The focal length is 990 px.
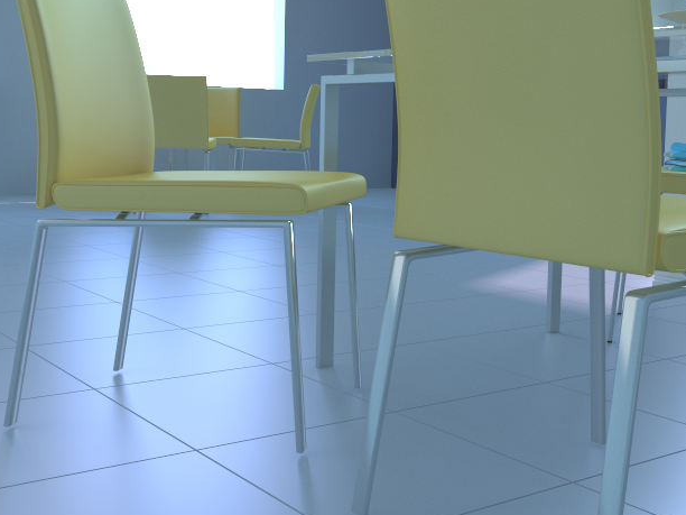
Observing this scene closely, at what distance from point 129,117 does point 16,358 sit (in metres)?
0.45

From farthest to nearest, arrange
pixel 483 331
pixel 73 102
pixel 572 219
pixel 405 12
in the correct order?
pixel 483 331
pixel 73 102
pixel 405 12
pixel 572 219

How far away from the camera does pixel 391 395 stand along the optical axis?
1.73 m

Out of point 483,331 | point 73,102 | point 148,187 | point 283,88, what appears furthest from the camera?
point 283,88

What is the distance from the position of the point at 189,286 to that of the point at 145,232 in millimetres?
1420

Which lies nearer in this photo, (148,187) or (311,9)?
(148,187)

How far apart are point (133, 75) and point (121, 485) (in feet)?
2.46

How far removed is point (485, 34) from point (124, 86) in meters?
0.88

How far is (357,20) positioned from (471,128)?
646 centimetres

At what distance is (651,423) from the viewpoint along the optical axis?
1.58m

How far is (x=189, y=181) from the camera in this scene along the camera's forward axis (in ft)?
4.62

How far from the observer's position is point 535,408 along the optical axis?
166 cm

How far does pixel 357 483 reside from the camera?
119 cm

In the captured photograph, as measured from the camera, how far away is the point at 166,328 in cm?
227

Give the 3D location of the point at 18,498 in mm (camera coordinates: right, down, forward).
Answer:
(-393, 292, 1247)

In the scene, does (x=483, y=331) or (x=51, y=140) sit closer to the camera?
(x=51, y=140)

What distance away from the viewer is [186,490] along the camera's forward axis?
1.28 meters

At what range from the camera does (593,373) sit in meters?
1.45

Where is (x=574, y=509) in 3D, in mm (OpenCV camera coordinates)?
(284, 309, 1220)

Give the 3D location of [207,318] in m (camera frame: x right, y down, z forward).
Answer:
(-0.32, 0.14, 2.39)

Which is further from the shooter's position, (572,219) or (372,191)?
(372,191)

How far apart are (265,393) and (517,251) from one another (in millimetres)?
836

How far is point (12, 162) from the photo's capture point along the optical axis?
603 centimetres
